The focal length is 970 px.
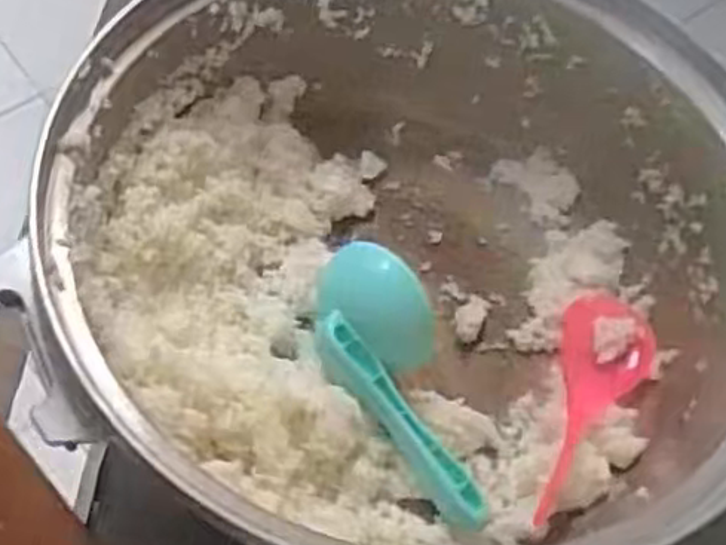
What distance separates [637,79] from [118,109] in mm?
388

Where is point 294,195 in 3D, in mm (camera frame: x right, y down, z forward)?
(-56, -62, 770)

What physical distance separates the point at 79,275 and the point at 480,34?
0.387m

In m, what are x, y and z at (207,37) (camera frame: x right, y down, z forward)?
(-0.116, -0.175, 0.701)

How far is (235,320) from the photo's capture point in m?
0.710

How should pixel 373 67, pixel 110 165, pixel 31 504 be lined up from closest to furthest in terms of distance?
pixel 31 504
pixel 110 165
pixel 373 67

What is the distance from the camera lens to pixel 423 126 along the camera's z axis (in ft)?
2.761

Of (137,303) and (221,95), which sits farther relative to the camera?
(221,95)

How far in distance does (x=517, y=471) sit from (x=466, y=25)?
1.121 ft

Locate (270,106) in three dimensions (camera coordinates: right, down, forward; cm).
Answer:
(-7.8, -13.9, 79.7)

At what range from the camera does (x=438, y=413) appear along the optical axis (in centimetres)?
70.6

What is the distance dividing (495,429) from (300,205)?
22.6 centimetres

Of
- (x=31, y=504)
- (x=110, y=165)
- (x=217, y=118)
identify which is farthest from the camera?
(x=217, y=118)

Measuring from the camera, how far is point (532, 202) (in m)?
0.826

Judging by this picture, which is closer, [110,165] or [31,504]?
[31,504]

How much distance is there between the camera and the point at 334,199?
0.783 m

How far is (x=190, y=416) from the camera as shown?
616 millimetres

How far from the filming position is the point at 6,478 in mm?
475

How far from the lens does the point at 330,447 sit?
0.659 m

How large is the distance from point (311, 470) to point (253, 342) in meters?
0.107

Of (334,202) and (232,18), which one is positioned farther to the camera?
(334,202)

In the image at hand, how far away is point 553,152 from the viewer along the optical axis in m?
0.816

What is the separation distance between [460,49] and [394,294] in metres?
0.230
